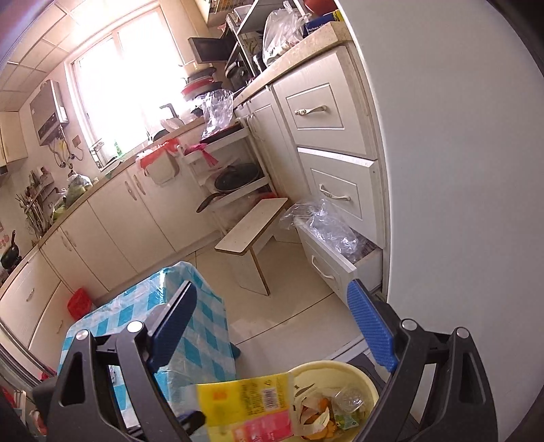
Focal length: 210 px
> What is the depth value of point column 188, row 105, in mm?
approx. 1393 millimetres
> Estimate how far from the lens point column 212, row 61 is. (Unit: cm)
approx. 107.9 centimetres
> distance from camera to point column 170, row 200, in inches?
approx. 46.3 inches
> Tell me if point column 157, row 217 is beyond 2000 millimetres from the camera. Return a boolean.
false
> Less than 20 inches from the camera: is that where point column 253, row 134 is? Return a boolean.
false
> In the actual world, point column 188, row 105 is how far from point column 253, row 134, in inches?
approx. 35.7 inches
